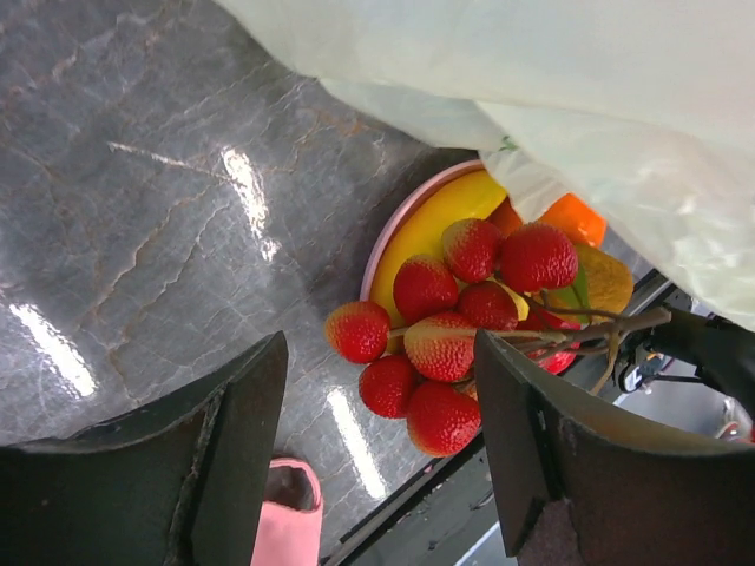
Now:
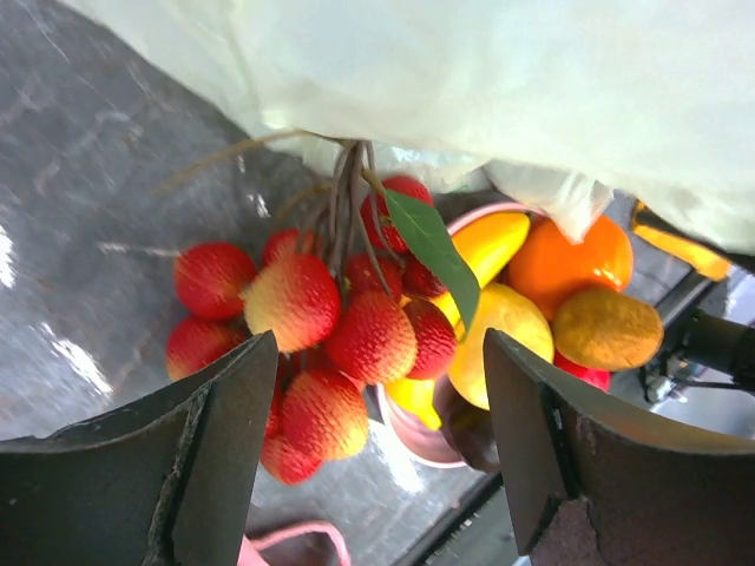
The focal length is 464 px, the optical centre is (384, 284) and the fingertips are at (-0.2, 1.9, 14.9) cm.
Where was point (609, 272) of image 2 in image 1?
[583, 230]
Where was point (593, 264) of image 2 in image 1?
[570, 222]
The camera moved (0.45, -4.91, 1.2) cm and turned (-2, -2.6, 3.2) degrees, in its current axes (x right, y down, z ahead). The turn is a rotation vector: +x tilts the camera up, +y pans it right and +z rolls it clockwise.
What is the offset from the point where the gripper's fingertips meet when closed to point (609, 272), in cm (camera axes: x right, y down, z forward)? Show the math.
Match in image 1: (583, 230)
Lens distortion: small
Corrected for the turn = (583, 230) rotated by (2, 2.6, -3.2) degrees = (606, 200)
Disparity in y = 200 - 272 = -72 px
Pixels from centre = 200 - 284 = -84 px
Depth = (focal length * move down - pixels from centre * move ahead) / disparity = (464 * (-4.91) - (-84) * 1.2) / (-72) = (-2278.24 - (-100.8)) / (-72) = -2177.44 / (-72) = 30.2 cm
Right of the camera = (x - centre x) * depth / focal length = (609 - 384) * 30.2 / 464 = 14.6 cm
Down from the camera = (y - centre y) * depth / focal length = (272 - 284) * 30.2 / 464 = -0.8 cm
From the fingertips = (right, down, depth) - fingertips = (14.6, -0.8, 30.2) - (-0.2, 1.9, 14.9) = (14.8, -2.7, 15.3) cm
Between the fingers? no
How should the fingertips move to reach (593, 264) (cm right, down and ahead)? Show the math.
Match in image 1: (570, 222)
Lens distortion: small
Corrected for the turn = (570, 222) rotated by (2, 2.6, -3.2) degrees = (592, 193)
Disparity in y = 193 - 264 = -71 px
Pixels from centre = 193 - 284 = -91 px
Depth = (focal length * move down - pixels from centre * move ahead) / disparity = (464 * (-4.91) - (-91) * 1.2) / (-71) = (-2278.24 - (-109.2)) / (-71) = -2169.04 / (-71) = 30.5 cm
Right of the camera = (x - centre x) * depth / focal length = (593 - 384) * 30.5 / 464 = 13.7 cm
Down from the camera = (y - centre y) * depth / focal length = (264 - 284) * 30.5 / 464 = -1.3 cm
From the fingertips = (right, down, depth) - fingertips = (13.7, -1.3, 30.5) - (-0.2, 1.9, 14.9) = (13.9, -3.2, 15.6) cm
Between the fingers? no
